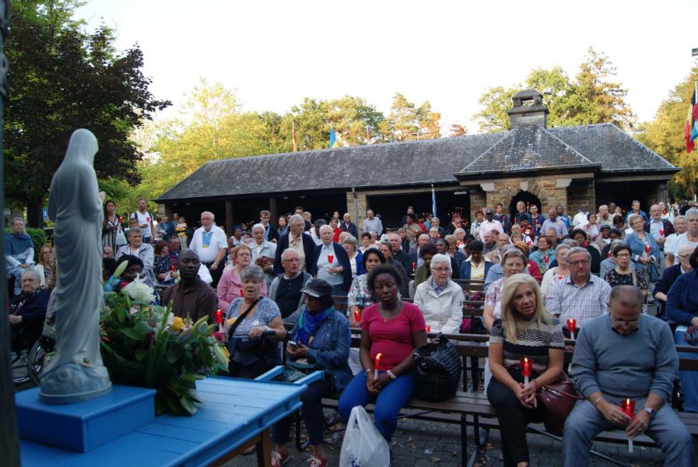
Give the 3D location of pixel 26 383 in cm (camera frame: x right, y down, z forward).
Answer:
(-387, 180, 653)

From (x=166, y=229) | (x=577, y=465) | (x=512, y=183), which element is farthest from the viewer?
(x=512, y=183)

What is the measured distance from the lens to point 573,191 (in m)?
18.2

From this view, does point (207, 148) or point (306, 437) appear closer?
point (306, 437)

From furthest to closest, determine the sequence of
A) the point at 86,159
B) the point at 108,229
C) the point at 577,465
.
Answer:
the point at 108,229 → the point at 577,465 → the point at 86,159

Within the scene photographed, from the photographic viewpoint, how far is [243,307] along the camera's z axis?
195 inches

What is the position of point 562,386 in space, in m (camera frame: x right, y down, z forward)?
(1.47, 1.05, 3.73)

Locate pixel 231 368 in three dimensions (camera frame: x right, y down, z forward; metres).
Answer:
(-1.05, 1.21, 4.88)

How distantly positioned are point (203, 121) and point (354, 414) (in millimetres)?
38581

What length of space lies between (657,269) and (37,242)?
14.1 m

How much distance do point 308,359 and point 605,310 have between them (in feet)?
9.05

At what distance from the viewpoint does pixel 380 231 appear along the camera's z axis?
56.0 ft

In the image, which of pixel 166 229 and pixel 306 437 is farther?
pixel 166 229

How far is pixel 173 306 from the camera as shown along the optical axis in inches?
213

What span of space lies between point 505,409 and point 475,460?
79cm

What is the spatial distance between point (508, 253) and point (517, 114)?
17.3 m

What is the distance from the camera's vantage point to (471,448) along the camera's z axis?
4.46 metres

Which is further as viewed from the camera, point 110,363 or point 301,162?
point 301,162

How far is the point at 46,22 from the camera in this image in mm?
19031

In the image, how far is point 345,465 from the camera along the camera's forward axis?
12.3ft

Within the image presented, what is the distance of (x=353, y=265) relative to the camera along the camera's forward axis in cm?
814

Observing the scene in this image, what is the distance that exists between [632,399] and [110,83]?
18.0 meters

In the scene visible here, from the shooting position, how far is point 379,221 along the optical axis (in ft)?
56.2
